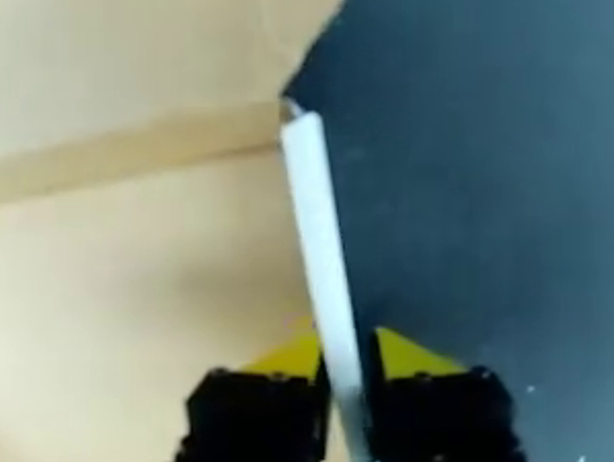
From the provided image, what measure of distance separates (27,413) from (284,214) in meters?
0.125

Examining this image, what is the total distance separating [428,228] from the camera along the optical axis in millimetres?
110

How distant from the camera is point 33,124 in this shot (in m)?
0.097

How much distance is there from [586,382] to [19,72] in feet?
0.666

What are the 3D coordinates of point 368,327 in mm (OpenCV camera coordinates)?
(17, 27, 118)

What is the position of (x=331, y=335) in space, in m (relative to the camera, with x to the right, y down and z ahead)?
(0.004, 0.019, 0.078)

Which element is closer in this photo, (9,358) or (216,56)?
(216,56)

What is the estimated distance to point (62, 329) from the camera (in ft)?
0.373

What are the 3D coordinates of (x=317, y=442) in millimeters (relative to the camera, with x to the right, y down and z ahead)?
(1, 39, 71)

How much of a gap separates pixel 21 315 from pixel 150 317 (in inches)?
1.93

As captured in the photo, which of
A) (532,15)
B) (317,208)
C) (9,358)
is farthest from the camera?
(9,358)

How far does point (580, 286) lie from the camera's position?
113mm

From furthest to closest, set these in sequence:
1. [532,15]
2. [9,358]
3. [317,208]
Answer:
[9,358]
[532,15]
[317,208]

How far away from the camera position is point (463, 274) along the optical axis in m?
0.113

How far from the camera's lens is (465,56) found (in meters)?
0.099

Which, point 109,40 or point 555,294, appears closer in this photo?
point 109,40

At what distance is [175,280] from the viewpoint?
10.8cm

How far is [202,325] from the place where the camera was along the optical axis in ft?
0.365

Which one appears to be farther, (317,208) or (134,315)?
(134,315)

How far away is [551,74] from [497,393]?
8.5cm

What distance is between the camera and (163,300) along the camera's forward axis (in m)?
0.110

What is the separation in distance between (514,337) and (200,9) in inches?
4.96
